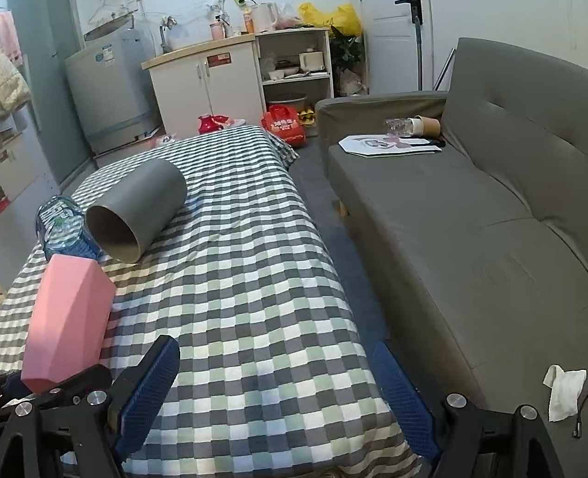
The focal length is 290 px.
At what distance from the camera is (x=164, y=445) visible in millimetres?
114

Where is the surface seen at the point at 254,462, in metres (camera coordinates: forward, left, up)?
(0.110, 0.018, -0.111)

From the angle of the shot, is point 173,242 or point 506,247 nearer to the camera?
point 173,242

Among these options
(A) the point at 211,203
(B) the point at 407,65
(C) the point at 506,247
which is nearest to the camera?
(A) the point at 211,203

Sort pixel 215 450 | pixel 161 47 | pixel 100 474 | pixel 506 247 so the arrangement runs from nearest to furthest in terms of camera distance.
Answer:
pixel 100 474 < pixel 215 450 < pixel 506 247 < pixel 161 47

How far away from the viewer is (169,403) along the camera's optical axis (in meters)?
0.14

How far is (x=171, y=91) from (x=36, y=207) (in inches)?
43.67

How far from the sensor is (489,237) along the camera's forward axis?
1.724 feet

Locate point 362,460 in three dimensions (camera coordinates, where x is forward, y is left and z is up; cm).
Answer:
(11.3, -3.8, -11.4)

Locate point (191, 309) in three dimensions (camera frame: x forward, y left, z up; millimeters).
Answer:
(192, 74, -51)

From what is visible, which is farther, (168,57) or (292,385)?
(168,57)

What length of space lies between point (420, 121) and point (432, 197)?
46.7 centimetres

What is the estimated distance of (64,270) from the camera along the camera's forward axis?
0.503ft

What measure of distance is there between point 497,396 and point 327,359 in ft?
1.10

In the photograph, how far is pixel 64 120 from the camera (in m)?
1.30

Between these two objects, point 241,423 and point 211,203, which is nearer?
point 241,423

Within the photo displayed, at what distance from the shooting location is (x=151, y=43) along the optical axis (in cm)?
157.9

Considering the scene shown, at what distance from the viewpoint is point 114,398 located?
0.06 metres

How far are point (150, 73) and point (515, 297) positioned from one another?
2095 millimetres

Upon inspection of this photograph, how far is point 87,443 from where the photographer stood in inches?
1.63

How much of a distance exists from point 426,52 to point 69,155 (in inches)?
85.23

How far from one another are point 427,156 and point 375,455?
92.6cm

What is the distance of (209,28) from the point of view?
1649mm
